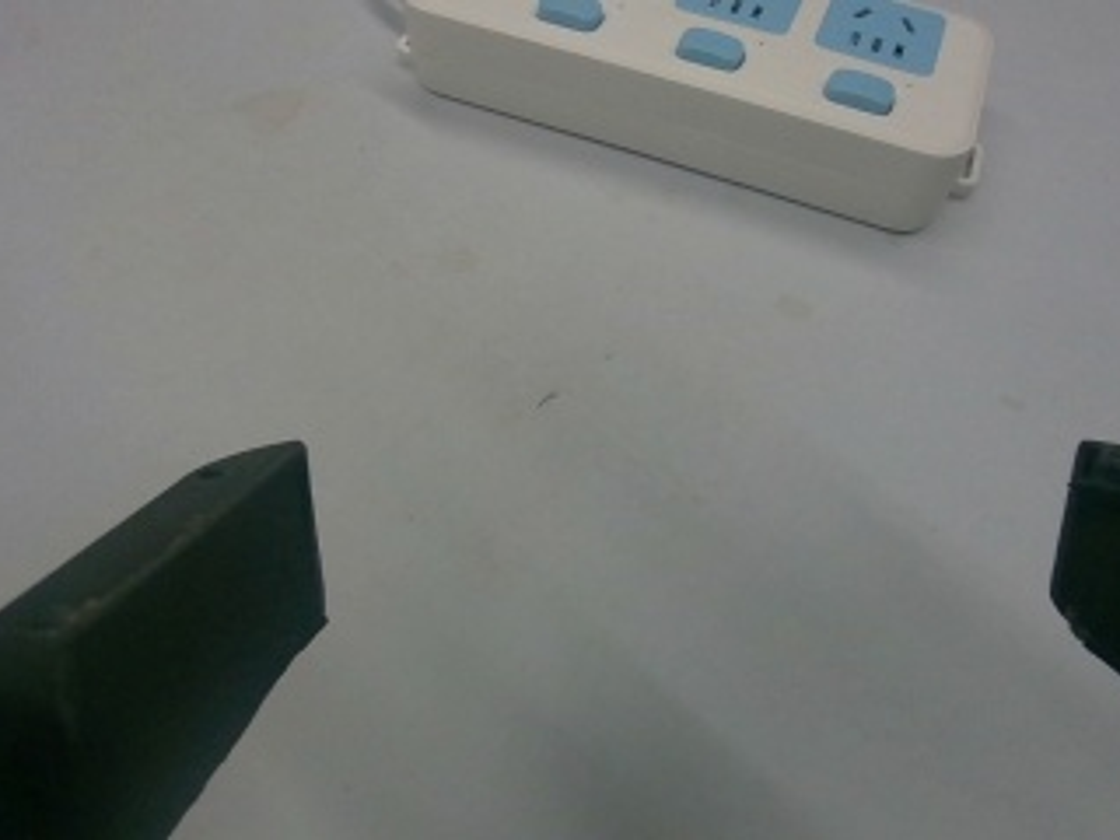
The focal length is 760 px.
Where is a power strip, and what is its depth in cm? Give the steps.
Position in the image: (806, 96)
Opposite edges: (509, 115), (978, 115)
Apparent span = 978 − 509 = 469 px
Actual span ≈ 13.3 cm
Distance = focal length × actual span ÷ apparent span = 760 × 13.3 ÷ 469 = 21.6 cm
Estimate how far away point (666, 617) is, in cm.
15.4
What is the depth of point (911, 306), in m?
0.203
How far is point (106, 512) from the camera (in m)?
0.159
